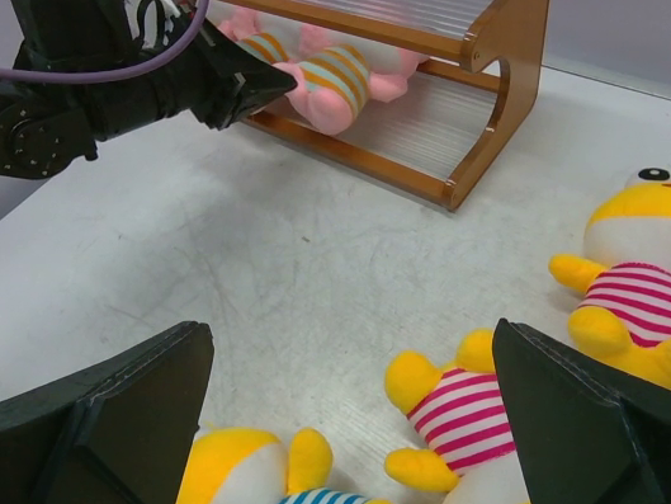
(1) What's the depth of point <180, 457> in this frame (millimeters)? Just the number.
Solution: 125
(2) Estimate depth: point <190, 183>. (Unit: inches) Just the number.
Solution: 24.5
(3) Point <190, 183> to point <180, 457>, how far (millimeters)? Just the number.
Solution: 535
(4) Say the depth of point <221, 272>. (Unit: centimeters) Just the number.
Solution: 53.2
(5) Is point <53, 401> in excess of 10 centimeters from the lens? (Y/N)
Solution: N.
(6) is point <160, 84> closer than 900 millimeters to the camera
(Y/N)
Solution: Y.
